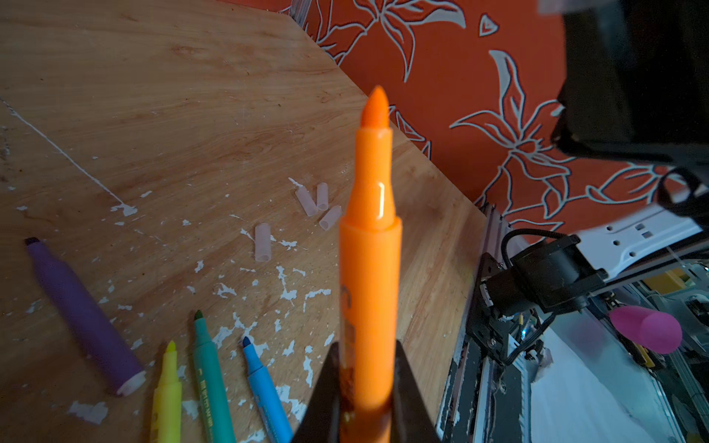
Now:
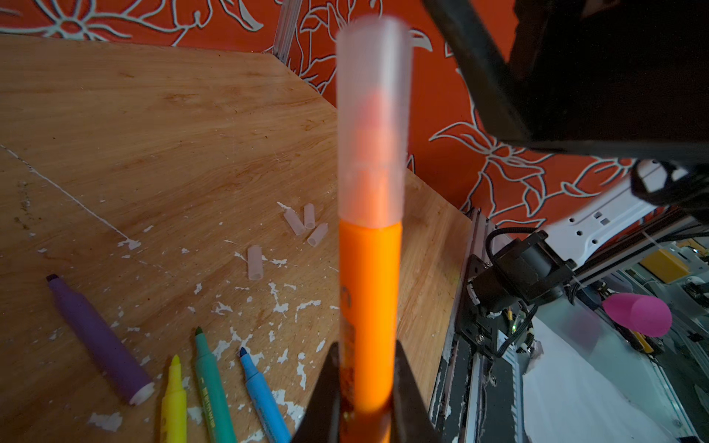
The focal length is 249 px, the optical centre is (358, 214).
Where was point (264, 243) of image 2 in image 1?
[273, 221]
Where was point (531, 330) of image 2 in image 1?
[541, 337]
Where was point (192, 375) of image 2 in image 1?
[189, 364]
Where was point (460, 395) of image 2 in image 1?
[469, 401]
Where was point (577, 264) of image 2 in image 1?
[609, 274]
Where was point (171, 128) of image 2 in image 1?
[177, 83]
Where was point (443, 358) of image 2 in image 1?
[453, 360]
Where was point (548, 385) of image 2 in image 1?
[555, 395]
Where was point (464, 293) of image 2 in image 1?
[476, 293]
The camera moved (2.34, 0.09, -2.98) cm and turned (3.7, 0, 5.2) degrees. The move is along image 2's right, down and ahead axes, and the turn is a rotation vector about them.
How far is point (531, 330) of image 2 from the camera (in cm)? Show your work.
Same point in image 1: (541, 337)
Lens distortion: small, but non-square pixels can throw off triangulation
Depth ≈ 44.6 cm
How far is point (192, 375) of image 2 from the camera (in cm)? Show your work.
Same point in image 1: (189, 364)
Lens distortion: small, but non-square pixels can throw off triangulation
Depth ≈ 20.7 cm
